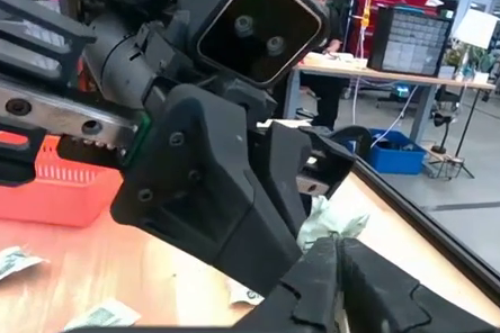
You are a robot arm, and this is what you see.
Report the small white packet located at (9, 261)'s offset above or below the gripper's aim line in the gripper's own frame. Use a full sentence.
In end-effector coordinates, the vertical delta from the gripper's pointing axis to the small white packet located at (9, 261) is 108 millimeters down.

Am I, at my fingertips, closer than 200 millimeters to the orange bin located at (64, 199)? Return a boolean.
False

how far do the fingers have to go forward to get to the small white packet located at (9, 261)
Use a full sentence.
The gripper's remaining advance to be level with the small white packet located at (9, 261) is 168 millimeters.

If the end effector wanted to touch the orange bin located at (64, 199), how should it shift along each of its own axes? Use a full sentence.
The TCP reaches the orange bin located at (64, 199) after a tool-frame translation of 243 millimeters left, 78 millimeters down and 234 millimeters forward.

